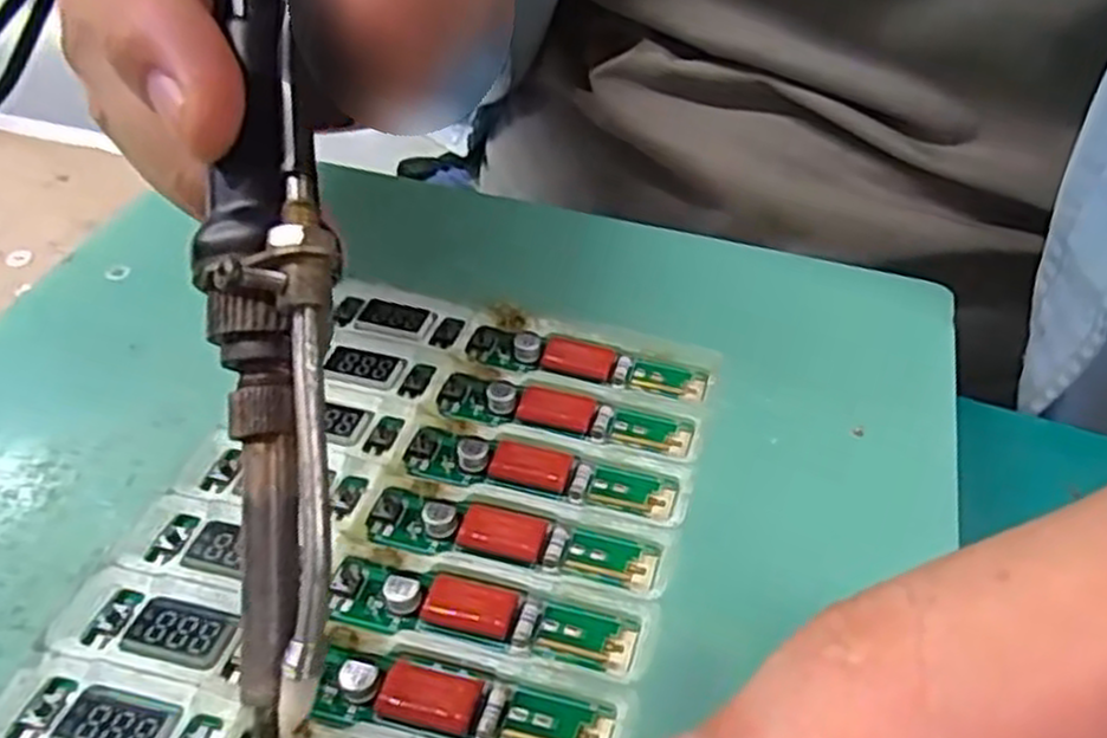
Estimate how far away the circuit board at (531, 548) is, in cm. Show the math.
Edge pixels: (369, 512), (658, 566)
Actual span: about 5.8 cm
Span in the image = sqrt((658 - 369)^2 + (566 - 512)^2) = 294 px
Focal length: about 880 px
Distance = focal length * actual span / span in the image = 880 * 5.8 / 294 = 17.4 cm
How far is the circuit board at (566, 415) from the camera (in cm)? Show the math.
Edge pixels: (439, 390), (695, 437)
Actual span: about 5.8 cm
Span in the image = sqrt((695 - 439)^2 + (437 - 390)^2) = 260 px
Distance = focal length * actual span / span in the image = 880 * 5.8 / 260 = 19.6 cm
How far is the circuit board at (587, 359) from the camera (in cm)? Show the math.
Edge pixels: (468, 339), (710, 382)
Actual span: about 5.9 cm
Span in the image = sqrt((710 - 468)^2 + (382 - 339)^2) = 246 px
Distance = focal length * actual span / span in the image = 880 * 5.9 / 246 = 21.1 cm
